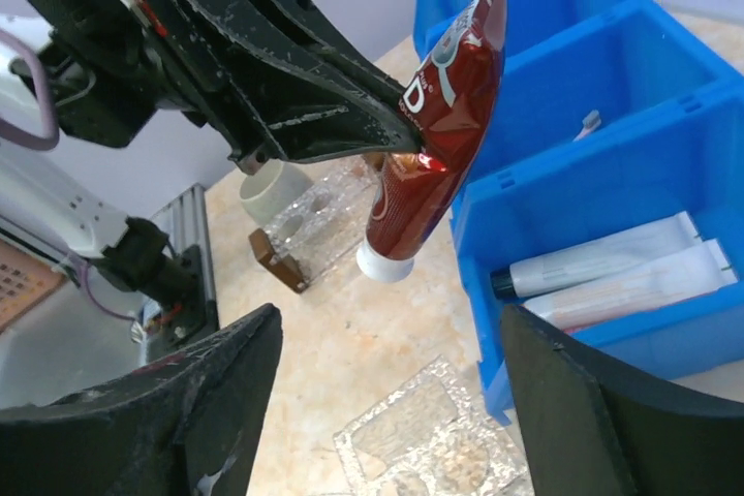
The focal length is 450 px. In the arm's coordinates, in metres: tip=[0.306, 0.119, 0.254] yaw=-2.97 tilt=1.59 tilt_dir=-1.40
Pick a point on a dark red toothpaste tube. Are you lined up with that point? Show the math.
Dark red toothpaste tube: pixel (448, 97)
Where the gripper would land, going straight down: (547, 484)
Offset right in the image ≈ 0.034 m (measured in the arm's xy plane; from this camera angle, the point appears left of the landing spot)
Offset up in the image ≈ 0.072 m
Image right, in the arm's axes = (cos(yaw), sin(yaw)) = (cos(-2.97), sin(-2.97)) = (-0.985, -0.171)
Image up, in the arm's axes = (-sin(yaw), cos(yaw)) = (0.171, -0.985)
Move = offset right × image right + offset up × image up = 0.034 × (-0.985, -0.171) + 0.072 × (0.171, -0.985) = (-0.021, -0.077) m
New position = tip + move = (0.306, 0.119) + (-0.021, -0.077) = (0.285, 0.042) m
Length of the move = √((-0.021)² + (-0.077)²) = 0.080 m
Lined up (within 0.02 m)? 0.080 ≥ 0.02, so no
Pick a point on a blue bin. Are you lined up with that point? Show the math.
Blue bin: pixel (716, 159)
Where the gripper would land, going straight down: (547, 484)
Offset right in the image ≈ 0.181 m
Offset up in the image ≈ 0.188 m
Image right, in the arm's axes = (cos(yaw), sin(yaw)) = (cos(-2.97), sin(-2.97)) = (-0.985, -0.171)
Image up, in the arm's axes = (-sin(yaw), cos(yaw)) = (0.171, -0.985)
Move = offset right × image right + offset up × image up = 0.181 × (-0.985, -0.171) + 0.188 × (0.171, -0.985) = (-0.146, -0.216) m
New position = tip + move = (0.306, 0.119) + (-0.146, -0.216) = (0.160, -0.097) m
Length of the move = √((-0.146)² + (-0.216)²) = 0.261 m
Lined up (within 0.02 m)? 0.261 ≥ 0.02, so no
